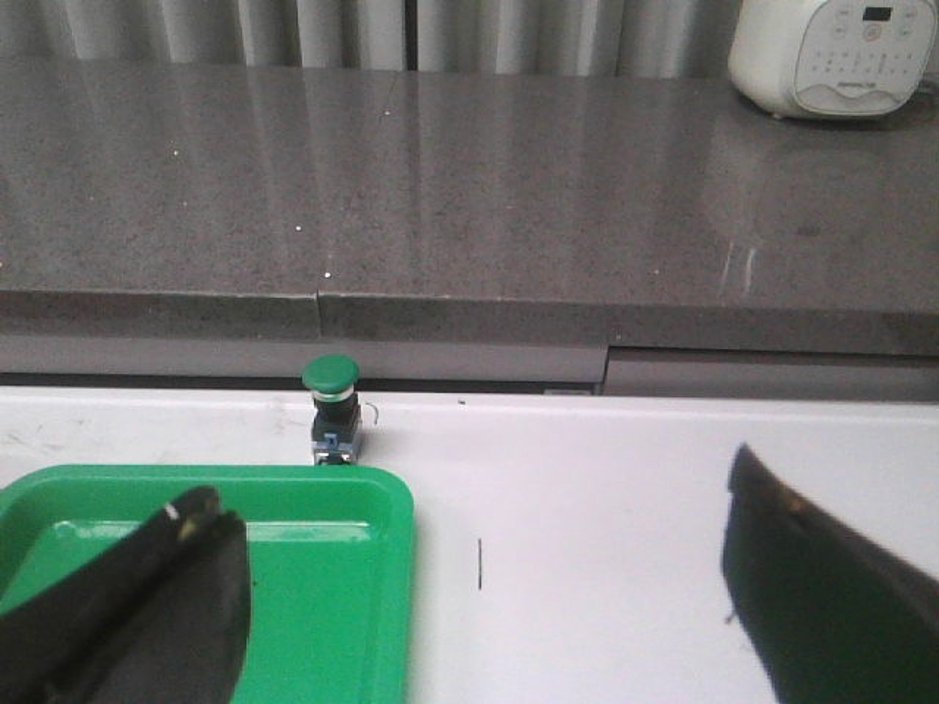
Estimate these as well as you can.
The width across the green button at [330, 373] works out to 1.5 in.
